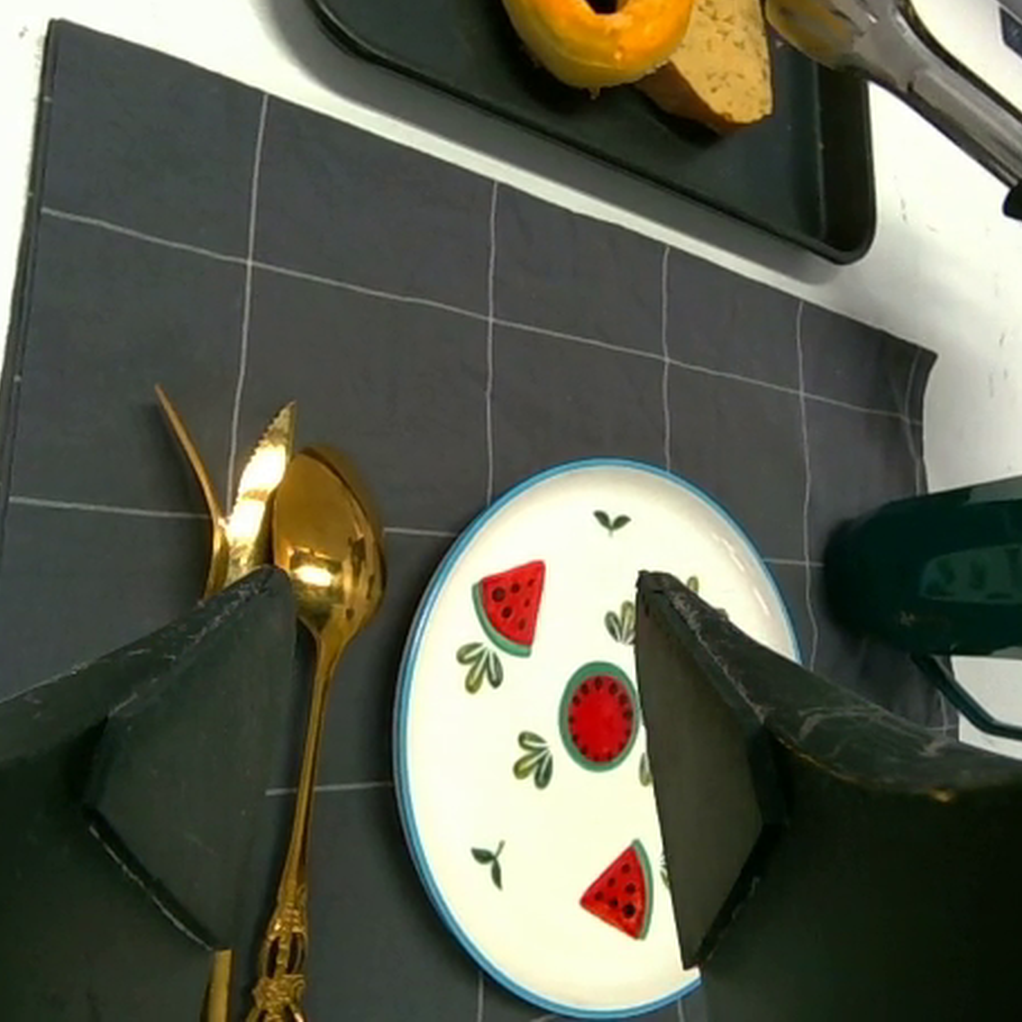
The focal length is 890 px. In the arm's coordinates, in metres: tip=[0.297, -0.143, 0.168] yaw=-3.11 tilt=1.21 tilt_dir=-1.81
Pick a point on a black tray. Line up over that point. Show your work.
Black tray: at (416, 10)
Spot straight below the gripper: (188, 640)
Offset right in the image ≈ 0.066 m
Offset up in the image ≈ 0.256 m
Image right, in the arm's axes = (cos(yaw), sin(yaw)) = (cos(-3.11), sin(-3.11)) = (-1.000, -0.032)
Image up, in the arm's axes = (-sin(yaw), cos(yaw)) = (0.032, -1.000)
Move = offset right · image right + offset up · image up = 0.066 · (-1.000, -0.032) + 0.256 · (0.032, -1.000) = (-0.058, -0.258) m
Goal = tip + move = (0.297, -0.143) + (-0.058, -0.258) = (0.239, -0.401) m
Distance to move = √((-0.058)² + (-0.258)²) = 0.264 m
Already lined up (within 0.02 m)? 0.264 ≥ 0.02, so no
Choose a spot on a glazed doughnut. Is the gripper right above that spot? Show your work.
Glazed doughnut: at (591, 50)
Spot straight below the gripper: (188, 640)
Offset right in the image ≈ 0.130 m
Offset up in the image ≈ 0.245 m
Image right, in the arm's axes = (cos(yaw), sin(yaw)) = (cos(-3.11), sin(-3.11)) = (-1.000, -0.032)
Image up, in the arm's axes = (-sin(yaw), cos(yaw)) = (0.032, -1.000)
Move = offset right · image right + offset up · image up = 0.130 · (-1.000, -0.032) + 0.245 · (0.032, -1.000) = (-0.122, -0.249) m
Goal = tip + move = (0.297, -0.143) + (-0.122, -0.249) = (0.175, -0.392) m
Distance to move = √((-0.122)² + (-0.249)²) = 0.277 m
Lined up (within 0.02 m)? 0.277 ≥ 0.02, so no
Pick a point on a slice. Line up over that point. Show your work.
Slice: at (623, 897)
Spot straight below the gripper: (188, 640)
Offset right in the image ≈ 0.172 m
Offset up in the image ≈ -0.090 m
Image right, in the arm's axes = (cos(yaw), sin(yaw)) = (cos(-3.11), sin(-3.11)) = (-1.000, -0.032)
Image up, in the arm's axes = (-sin(yaw), cos(yaw)) = (0.032, -1.000)
Move = offset right · image right + offset up · image up = 0.172 · (-1.000, -0.032) + (-0.090) · (0.032, -1.000) = (-0.175, 0.084) m
Goal = tip + move = (0.297, -0.143) + (-0.175, 0.084) = (0.122, -0.059) m
Distance to move = √((-0.175)² + 0.084²) = 0.194 m
Already lined up (within 0.02 m)? 0.194 ≥ 0.02, so no
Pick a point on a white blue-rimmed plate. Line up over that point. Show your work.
White blue-rimmed plate: at (522, 769)
Spot straight below the gripper: (188, 640)
Offset right in the image ≈ 0.124 m
Offset up in the image ≈ -0.041 m
Image right, in the arm's axes = (cos(yaw), sin(yaw)) = (cos(-3.11), sin(-3.11)) = (-1.000, -0.032)
Image up, in the arm's axes = (-sin(yaw), cos(yaw)) = (0.032, -1.000)
Move = offset right · image right + offset up · image up = 0.124 · (-1.000, -0.032) + (-0.041) · (0.032, -1.000) = (-0.125, 0.037) m
Goal = tip + move = (0.297, -0.143) + (-0.125, 0.037) = (0.172, -0.106) m
Distance to move = √((-0.125)² + 0.037²) = 0.130 m
Already lined up (within 0.02 m)? 0.130 ≥ 0.02, so no
